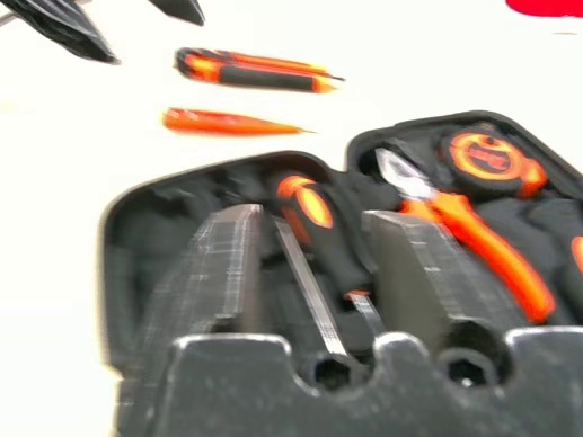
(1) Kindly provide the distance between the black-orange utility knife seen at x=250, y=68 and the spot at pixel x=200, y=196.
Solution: About 0.159 m.
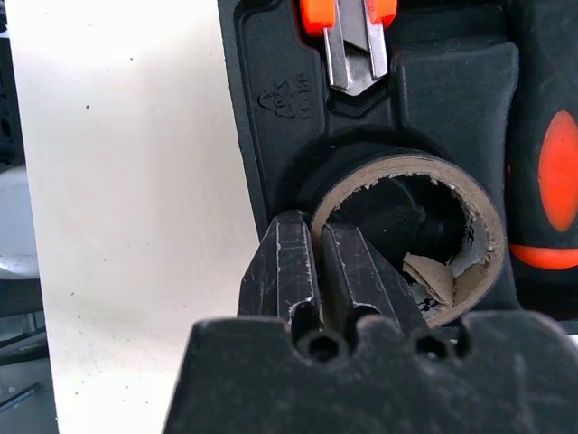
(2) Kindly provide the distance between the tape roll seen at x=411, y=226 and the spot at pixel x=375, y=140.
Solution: About 0.028 m.
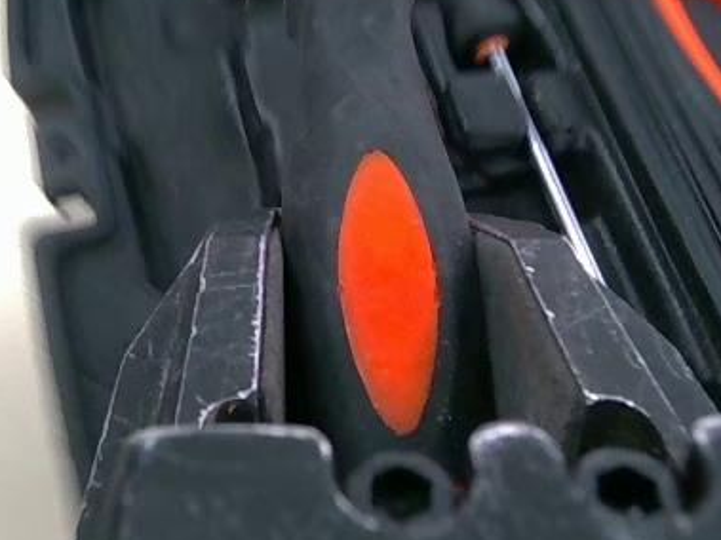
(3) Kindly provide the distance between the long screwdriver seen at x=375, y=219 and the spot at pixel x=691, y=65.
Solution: About 0.147 m.
